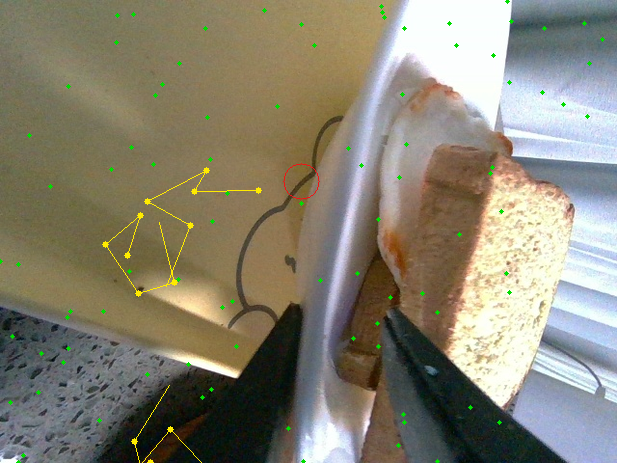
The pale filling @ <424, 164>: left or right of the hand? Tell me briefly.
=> Looks like right.
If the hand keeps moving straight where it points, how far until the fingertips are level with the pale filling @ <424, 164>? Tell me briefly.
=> Roughly 30 millimetres ahead of the tips.
